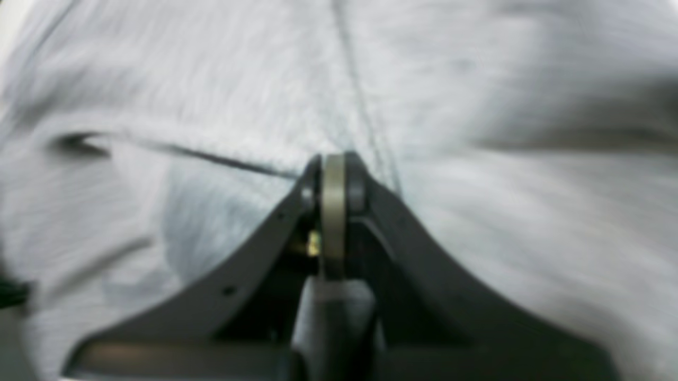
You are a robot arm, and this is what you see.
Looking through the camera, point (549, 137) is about 10.1 centimetres away.
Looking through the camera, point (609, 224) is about 9.5 centimetres away.
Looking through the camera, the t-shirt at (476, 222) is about 10.7 centimetres away.
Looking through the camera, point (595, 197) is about 9.6 centimetres away.
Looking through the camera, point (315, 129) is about 12.9 centimetres away.
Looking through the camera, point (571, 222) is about 9.8 centimetres away.
